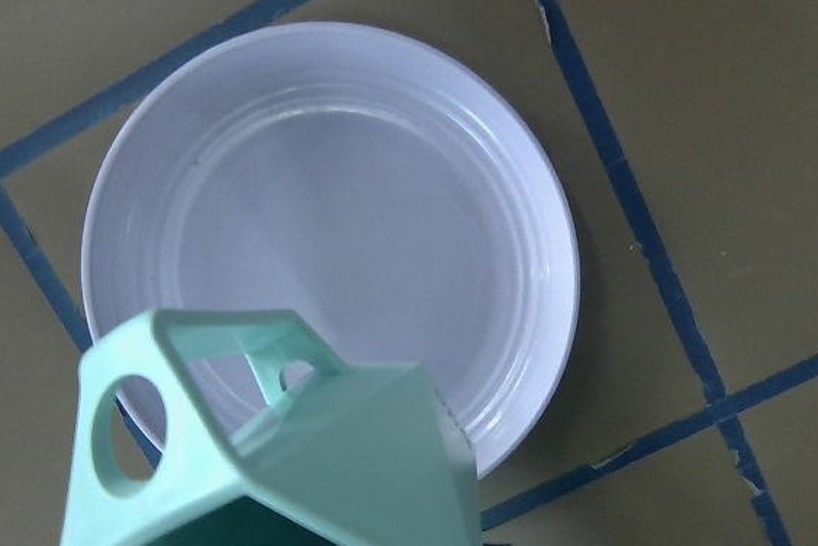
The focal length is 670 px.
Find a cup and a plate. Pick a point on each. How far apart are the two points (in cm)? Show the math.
Cup: at (280, 530), depth: about 19.6 cm
Plate: at (382, 212), depth: about 28.5 cm
Difference across the image: about 11.3 cm
Depth difference = 28.5 - 19.6 = 8.9 cm
Total distance = sqrt(difference across the image^2 + depth difference^2) = sqrt(11.3^2 + 8.9^2) = 14.4 cm
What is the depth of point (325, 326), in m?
0.296
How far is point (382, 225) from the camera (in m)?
0.287
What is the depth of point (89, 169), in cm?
28.5
